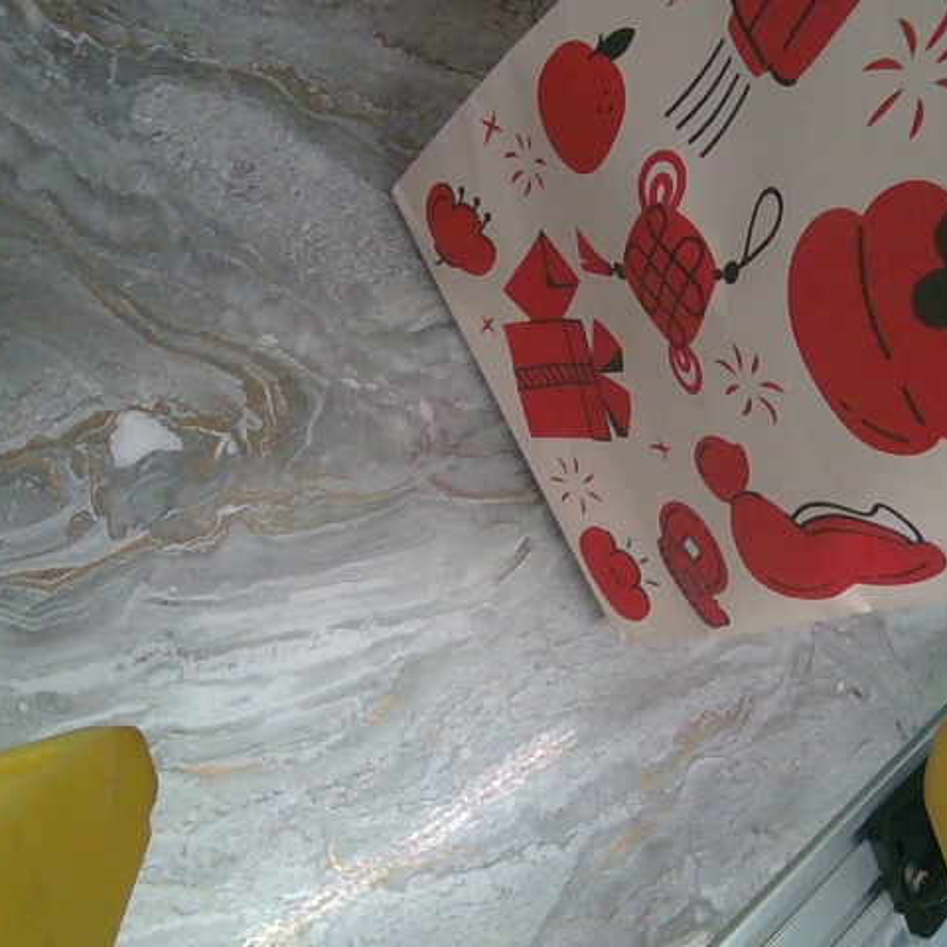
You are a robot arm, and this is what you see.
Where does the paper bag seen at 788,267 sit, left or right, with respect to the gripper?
right
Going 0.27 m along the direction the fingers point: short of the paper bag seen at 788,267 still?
no
